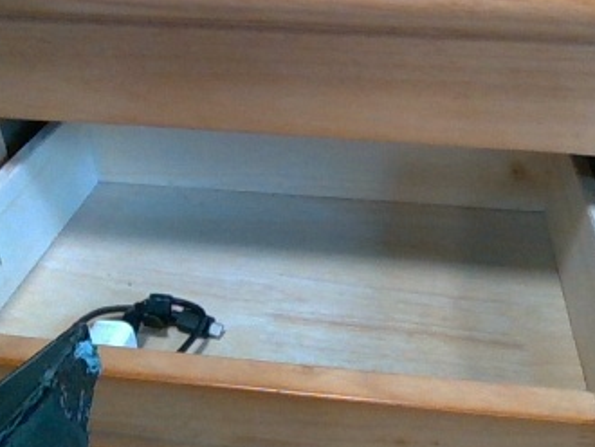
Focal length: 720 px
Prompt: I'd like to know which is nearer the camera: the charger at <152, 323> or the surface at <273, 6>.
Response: The surface at <273, 6> is closer to the camera.

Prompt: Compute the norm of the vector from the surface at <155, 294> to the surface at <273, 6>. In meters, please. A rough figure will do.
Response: Around 0.18 meters.

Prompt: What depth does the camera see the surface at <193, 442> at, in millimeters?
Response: Estimated at 260 millimeters.

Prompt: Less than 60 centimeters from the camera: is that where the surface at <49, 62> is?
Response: Yes.

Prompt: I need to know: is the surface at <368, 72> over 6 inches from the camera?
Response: Yes.

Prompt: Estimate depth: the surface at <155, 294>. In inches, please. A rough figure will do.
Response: Somewhere near 16 inches.

